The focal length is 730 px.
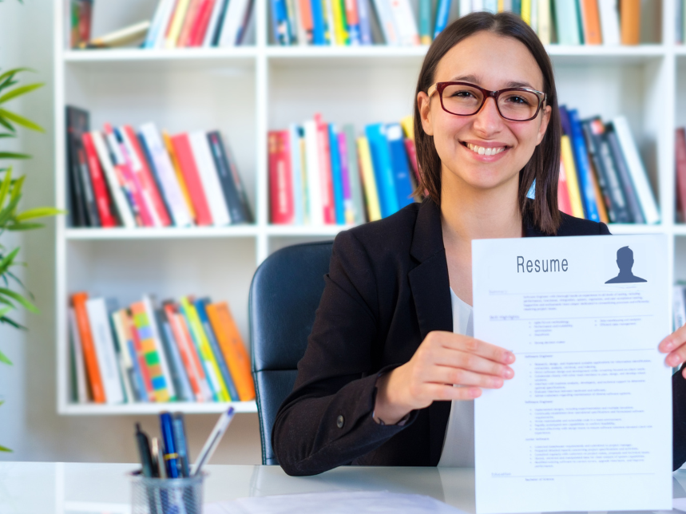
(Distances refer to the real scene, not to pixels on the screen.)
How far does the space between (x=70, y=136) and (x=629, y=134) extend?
1.56 metres

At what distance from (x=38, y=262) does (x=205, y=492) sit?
1.66 meters

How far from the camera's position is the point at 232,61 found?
6.91ft

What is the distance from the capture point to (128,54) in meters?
2.02

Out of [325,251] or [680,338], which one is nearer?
[680,338]

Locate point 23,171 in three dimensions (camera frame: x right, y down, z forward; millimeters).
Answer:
(-999, -269, 2289)

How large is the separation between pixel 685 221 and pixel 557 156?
0.92 metres

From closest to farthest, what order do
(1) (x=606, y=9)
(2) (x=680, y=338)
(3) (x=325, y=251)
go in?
(2) (x=680, y=338)
(3) (x=325, y=251)
(1) (x=606, y=9)

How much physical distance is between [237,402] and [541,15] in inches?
53.8

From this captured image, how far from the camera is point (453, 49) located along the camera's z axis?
118 cm

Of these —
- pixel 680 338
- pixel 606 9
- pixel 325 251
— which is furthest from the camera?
pixel 606 9

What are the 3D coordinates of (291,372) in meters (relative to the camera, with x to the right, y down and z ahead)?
(-0.09, 0.20, 1.26)

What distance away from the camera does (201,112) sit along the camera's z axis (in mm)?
2301

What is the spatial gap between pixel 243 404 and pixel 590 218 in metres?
1.10

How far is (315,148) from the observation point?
2.05m

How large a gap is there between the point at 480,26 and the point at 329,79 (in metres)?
1.14

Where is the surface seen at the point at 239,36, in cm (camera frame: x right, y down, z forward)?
(-30, -63, 211)

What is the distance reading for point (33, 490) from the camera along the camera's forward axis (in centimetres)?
86

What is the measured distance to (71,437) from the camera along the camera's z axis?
2327 millimetres

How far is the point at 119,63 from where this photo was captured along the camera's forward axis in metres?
2.16

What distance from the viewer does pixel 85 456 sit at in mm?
2329

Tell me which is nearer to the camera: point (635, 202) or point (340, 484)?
point (340, 484)

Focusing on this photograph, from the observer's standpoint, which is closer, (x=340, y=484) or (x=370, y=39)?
(x=340, y=484)
